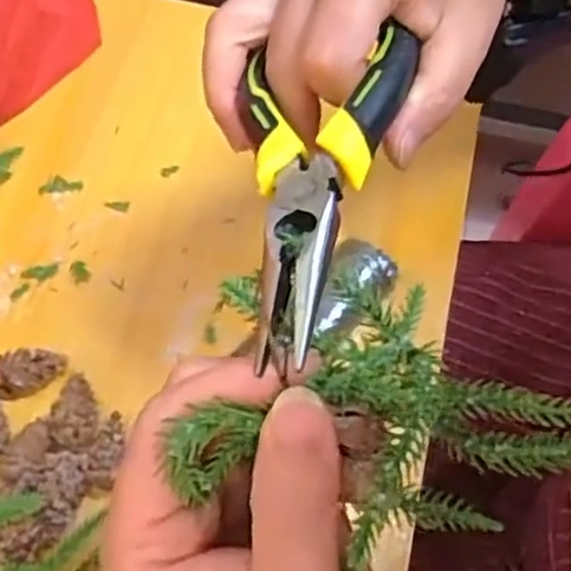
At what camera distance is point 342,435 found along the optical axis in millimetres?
186

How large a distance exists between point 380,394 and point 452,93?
104 mm

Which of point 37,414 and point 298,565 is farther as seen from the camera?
point 37,414

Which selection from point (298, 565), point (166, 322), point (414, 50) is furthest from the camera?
point (166, 322)

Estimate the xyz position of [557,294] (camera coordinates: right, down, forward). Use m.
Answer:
(0.171, 0.005, 0.485)

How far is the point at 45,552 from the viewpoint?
36.2cm

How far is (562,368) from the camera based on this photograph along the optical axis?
468mm

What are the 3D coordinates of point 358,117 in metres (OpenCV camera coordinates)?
(0.022, -0.050, 0.227)

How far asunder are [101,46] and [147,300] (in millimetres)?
177

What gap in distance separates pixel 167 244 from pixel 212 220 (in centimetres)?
2.9

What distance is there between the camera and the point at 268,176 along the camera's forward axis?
22.1 cm

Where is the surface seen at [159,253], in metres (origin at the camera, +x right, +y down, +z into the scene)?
(-0.071, -0.019, 0.440)

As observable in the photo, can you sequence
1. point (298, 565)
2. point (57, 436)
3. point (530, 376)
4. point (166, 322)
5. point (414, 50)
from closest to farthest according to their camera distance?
point (298, 565), point (414, 50), point (57, 436), point (166, 322), point (530, 376)

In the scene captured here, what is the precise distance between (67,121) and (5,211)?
0.220 feet

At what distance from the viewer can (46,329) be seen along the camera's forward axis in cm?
42.1

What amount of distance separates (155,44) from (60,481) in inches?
10.77

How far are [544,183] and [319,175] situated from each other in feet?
1.085

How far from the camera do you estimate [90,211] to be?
448mm

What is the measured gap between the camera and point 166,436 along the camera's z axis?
0.591 ft

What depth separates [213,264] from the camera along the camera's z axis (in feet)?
1.427

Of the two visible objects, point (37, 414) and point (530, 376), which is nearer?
point (37, 414)

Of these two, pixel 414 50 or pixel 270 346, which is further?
pixel 414 50

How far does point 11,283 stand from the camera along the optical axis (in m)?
0.431
